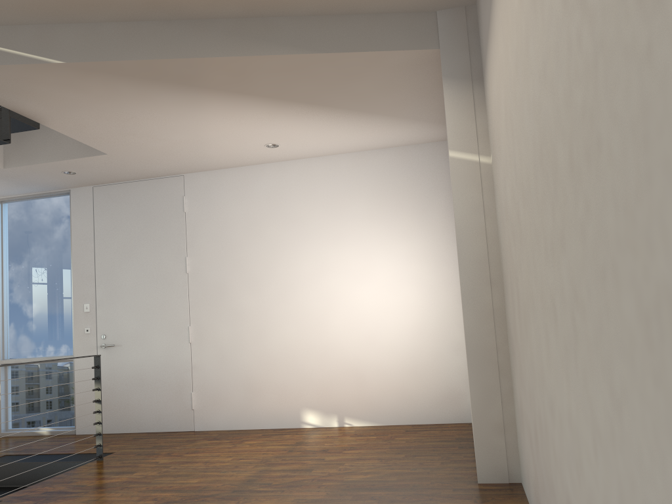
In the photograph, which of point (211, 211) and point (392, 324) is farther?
point (211, 211)

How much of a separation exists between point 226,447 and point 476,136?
106 inches

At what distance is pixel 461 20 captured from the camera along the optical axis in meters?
3.01

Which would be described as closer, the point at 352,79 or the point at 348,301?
the point at 352,79

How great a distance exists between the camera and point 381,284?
4.63 m

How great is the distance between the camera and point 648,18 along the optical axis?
599 mm

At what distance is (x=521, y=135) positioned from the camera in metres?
1.68

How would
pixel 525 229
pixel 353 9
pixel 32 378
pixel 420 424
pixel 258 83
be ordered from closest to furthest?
pixel 525 229, pixel 353 9, pixel 258 83, pixel 420 424, pixel 32 378

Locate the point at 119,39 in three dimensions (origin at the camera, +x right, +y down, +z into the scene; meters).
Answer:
(-1.09, -1.15, 2.94)

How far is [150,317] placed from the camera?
16.5 ft

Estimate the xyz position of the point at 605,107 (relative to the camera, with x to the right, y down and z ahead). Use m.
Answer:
(0.36, -0.22, 0.78)

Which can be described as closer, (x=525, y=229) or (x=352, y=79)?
(x=525, y=229)

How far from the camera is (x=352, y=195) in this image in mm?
4740

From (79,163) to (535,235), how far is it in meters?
4.01

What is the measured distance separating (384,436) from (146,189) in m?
2.94

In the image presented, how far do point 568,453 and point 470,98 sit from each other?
6.85 ft

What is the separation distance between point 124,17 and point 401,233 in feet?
8.31

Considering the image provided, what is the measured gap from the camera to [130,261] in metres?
5.11

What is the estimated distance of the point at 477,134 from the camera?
295 cm

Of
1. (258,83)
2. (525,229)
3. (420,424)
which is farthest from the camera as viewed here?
(420,424)

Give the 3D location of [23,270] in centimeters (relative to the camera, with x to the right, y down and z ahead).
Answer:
(-291, 3, 542)

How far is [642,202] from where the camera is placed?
668 mm

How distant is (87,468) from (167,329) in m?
1.48
